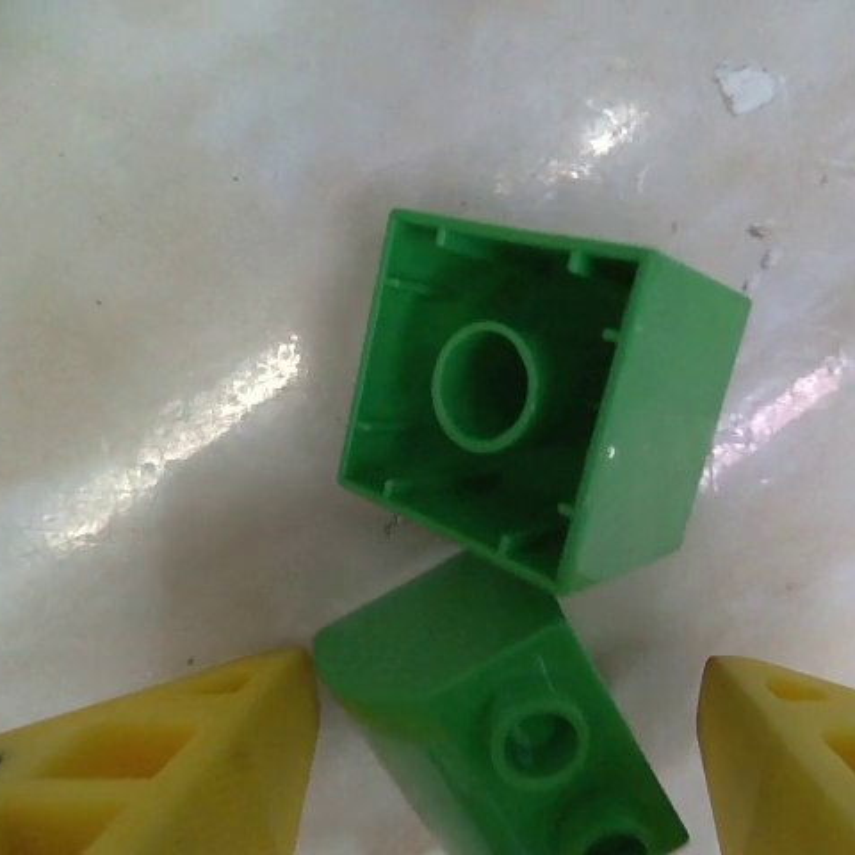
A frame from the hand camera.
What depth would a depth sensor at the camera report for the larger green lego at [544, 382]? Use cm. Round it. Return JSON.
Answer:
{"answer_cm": 7}
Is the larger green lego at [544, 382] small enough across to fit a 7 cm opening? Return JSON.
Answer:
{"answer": true}
